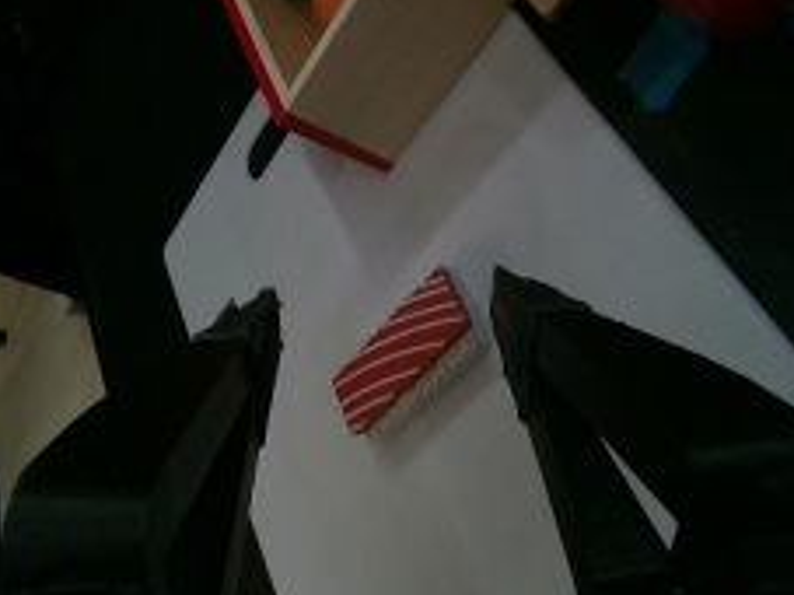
what length is the red striped block
Give it in mm.
Looks like 74 mm.
Where along the depth axis is the red striped block, counting from the camera, in mm?
The camera is 254 mm from the red striped block.
